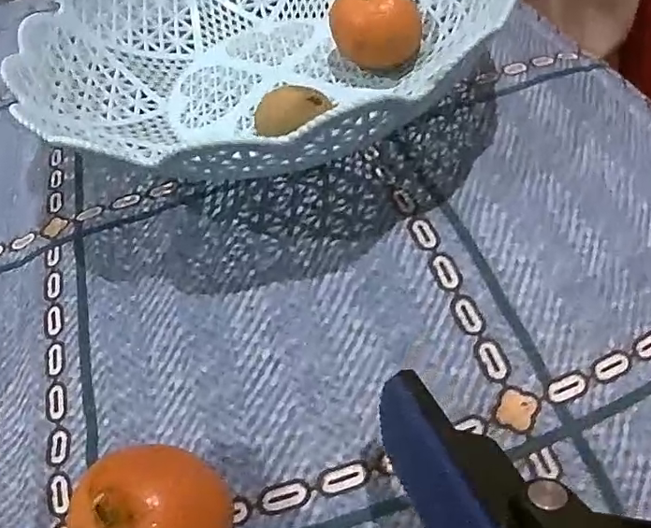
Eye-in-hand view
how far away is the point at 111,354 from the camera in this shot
Close to 17.3 cm.
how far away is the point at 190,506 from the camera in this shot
Close to 11.6 cm.
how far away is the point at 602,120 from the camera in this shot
Close to 20.8 cm.
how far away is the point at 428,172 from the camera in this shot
Close to 20.2 cm.
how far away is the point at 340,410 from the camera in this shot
Close to 15.2 cm.
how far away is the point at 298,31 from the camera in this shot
Close to 27.1 cm.
